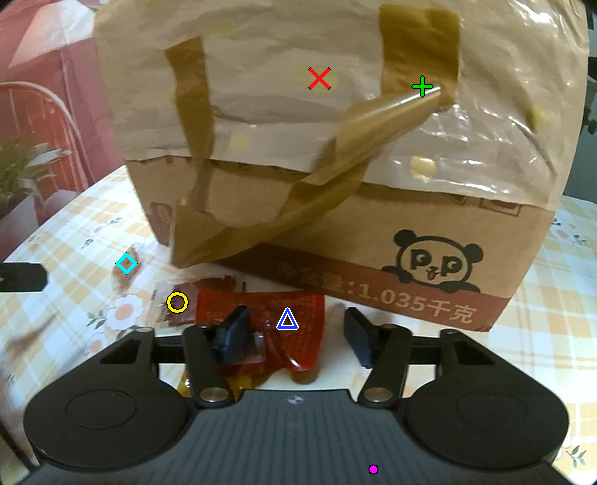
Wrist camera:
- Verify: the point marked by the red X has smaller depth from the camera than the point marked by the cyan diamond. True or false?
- True
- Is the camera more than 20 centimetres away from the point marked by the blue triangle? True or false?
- False
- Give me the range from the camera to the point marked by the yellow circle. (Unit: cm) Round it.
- 19 centimetres
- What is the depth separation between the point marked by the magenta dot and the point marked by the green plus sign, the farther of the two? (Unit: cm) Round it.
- 4 centimetres
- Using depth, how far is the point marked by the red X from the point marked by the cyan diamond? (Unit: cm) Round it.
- 21 centimetres
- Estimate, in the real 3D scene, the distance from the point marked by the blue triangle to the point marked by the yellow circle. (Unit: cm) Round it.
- 9 centimetres
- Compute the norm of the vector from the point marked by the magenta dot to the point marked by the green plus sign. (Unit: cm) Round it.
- 11 centimetres
